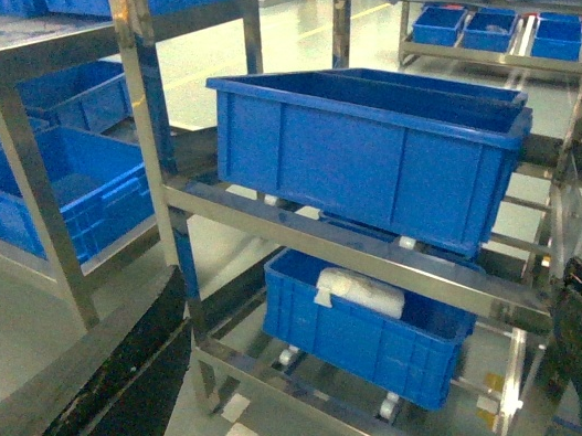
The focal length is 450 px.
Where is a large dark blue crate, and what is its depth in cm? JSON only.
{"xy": [408, 355], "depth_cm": 83.9}
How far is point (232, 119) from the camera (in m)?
0.72
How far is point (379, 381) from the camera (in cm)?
88.9
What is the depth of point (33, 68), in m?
0.79
